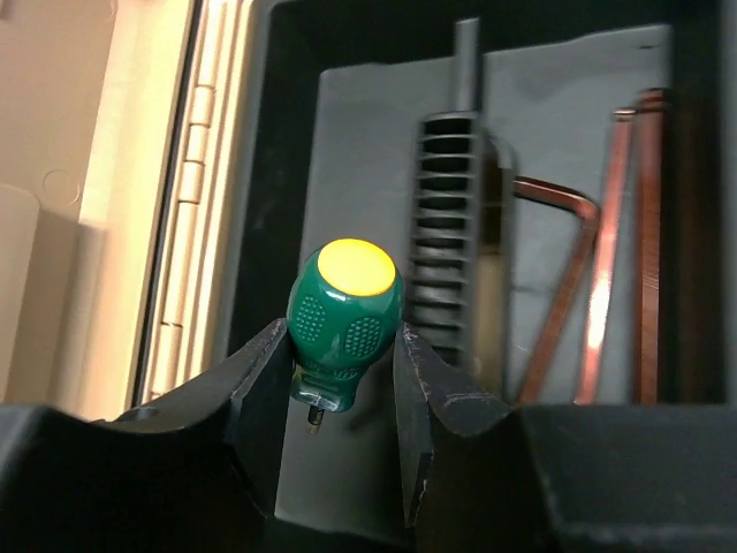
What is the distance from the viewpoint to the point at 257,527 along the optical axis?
101 mm

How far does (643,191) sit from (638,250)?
0.081ft

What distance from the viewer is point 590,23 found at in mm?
203

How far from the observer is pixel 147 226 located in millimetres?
204

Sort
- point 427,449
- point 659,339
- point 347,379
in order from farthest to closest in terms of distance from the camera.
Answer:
point 659,339
point 347,379
point 427,449

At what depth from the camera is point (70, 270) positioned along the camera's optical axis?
19.5 centimetres

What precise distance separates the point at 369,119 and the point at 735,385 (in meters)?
0.20

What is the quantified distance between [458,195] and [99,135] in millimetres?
165

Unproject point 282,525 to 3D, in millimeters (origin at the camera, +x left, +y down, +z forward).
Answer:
(38, 121, 222)

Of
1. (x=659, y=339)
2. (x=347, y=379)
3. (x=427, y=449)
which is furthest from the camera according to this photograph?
(x=659, y=339)

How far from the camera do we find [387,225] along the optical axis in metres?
0.23

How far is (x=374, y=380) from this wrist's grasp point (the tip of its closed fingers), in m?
0.08

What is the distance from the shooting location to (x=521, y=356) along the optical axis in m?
0.20

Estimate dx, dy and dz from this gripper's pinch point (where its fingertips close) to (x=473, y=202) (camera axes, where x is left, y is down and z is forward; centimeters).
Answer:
(-4.8, -4.6, 1.8)

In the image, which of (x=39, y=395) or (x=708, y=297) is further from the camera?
(x=39, y=395)

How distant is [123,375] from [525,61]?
23.7 centimetres

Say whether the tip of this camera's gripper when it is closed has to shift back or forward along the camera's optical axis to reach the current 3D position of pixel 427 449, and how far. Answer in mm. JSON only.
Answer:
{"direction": "back", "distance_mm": 72}

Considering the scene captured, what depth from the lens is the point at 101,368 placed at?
0.20 metres

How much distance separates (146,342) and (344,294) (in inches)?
4.90

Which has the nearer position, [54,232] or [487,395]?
[487,395]

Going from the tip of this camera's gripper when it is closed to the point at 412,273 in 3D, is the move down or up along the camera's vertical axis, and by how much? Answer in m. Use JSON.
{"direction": "up", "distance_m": 0.020}

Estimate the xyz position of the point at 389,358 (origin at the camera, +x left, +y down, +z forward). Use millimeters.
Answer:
(-15, 38, 220)

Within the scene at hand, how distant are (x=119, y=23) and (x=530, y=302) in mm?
235

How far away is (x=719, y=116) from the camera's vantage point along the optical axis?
0.16 metres

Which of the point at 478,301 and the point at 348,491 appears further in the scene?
the point at 348,491

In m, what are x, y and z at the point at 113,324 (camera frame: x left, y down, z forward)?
(0.109, 0.019, 0.199)

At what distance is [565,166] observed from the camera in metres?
0.20
